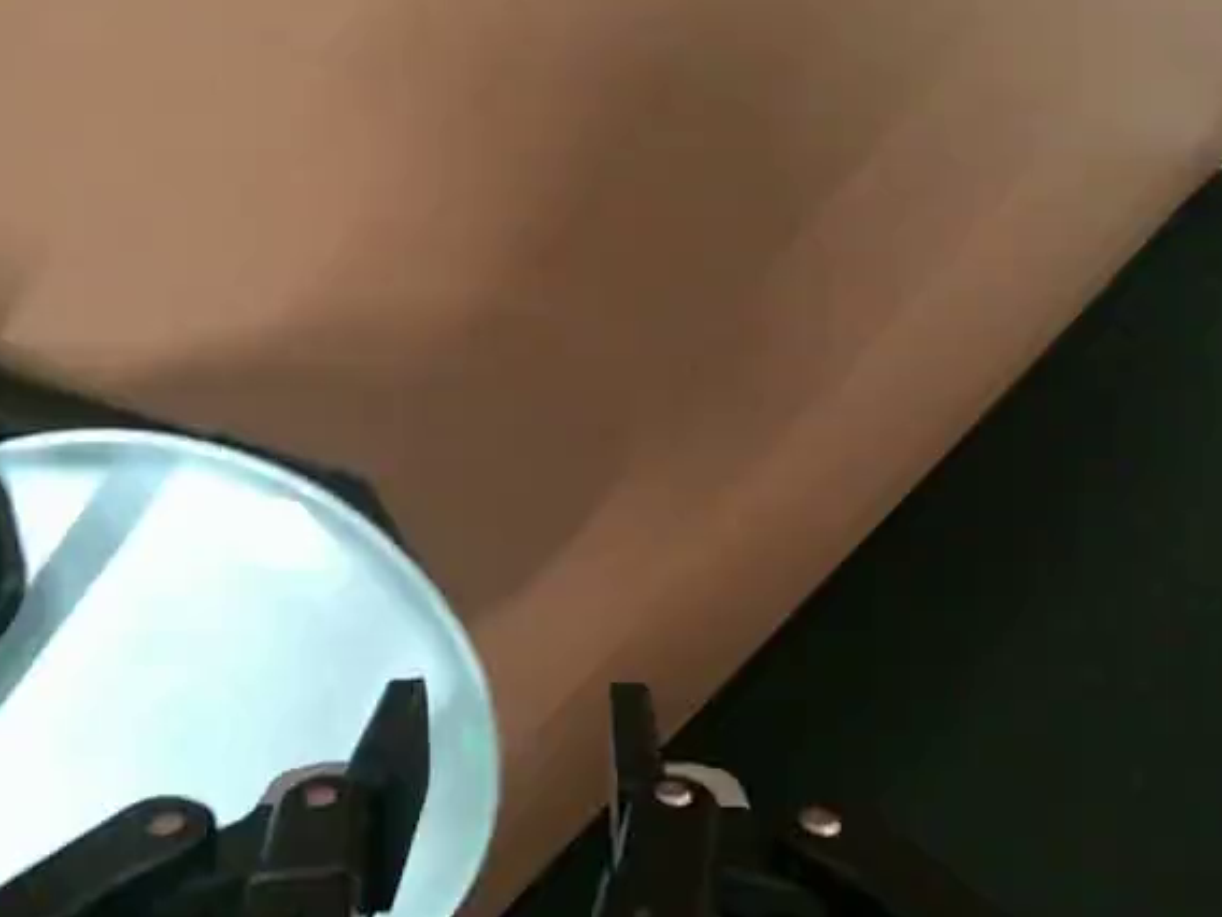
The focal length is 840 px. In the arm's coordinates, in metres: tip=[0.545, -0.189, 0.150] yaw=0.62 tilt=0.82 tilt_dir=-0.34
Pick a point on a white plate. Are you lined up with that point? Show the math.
White plate: at (218, 618)
Going straight down, the gripper lands at: (281, 328)
Error right in the picture ≈ -0.046 m
Error up in the picture ≈ -0.046 m
Picture right, in the arm's axes = (cos(yaw), sin(yaw)) = (cos(0.62), sin(0.62)) = (0.814, 0.581)
Picture up, in the arm's axes = (-sin(yaw), cos(yaw)) = (-0.581, 0.814)
Move = error right × picture right + error up × picture up = -0.046 × (0.814, 0.581) + (-0.046) × (-0.581, 0.814) = (-0.011, -0.064) m
Goal = tip + move = (0.545, -0.189) + (-0.011, -0.064) = (0.534, -0.253) m
Length of the move = √((-0.011)² + (-0.064)²) = 0.065 m
Lined up (within 0.02 m)? 0.065 ≥ 0.02, so no
